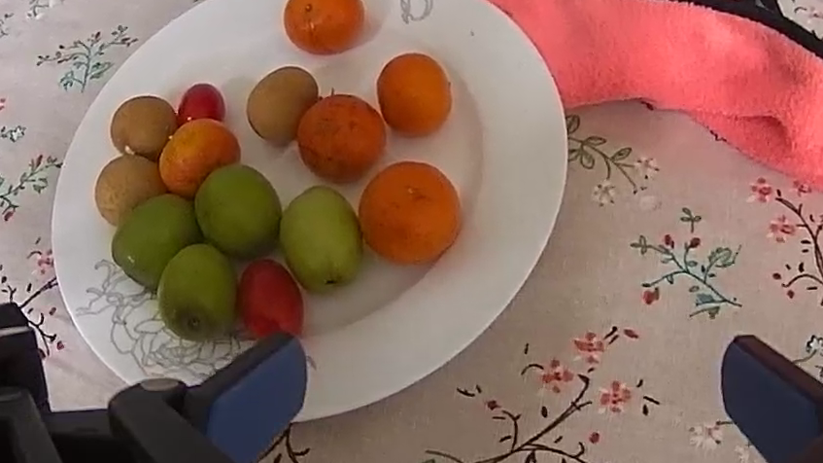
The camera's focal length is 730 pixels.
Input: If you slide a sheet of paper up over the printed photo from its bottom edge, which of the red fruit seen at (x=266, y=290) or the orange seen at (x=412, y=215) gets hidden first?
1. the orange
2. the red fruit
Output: 2. the red fruit
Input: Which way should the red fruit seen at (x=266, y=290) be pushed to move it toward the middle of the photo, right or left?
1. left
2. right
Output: 2. right
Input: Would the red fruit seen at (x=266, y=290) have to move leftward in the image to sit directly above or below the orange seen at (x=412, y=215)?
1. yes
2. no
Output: 2. no
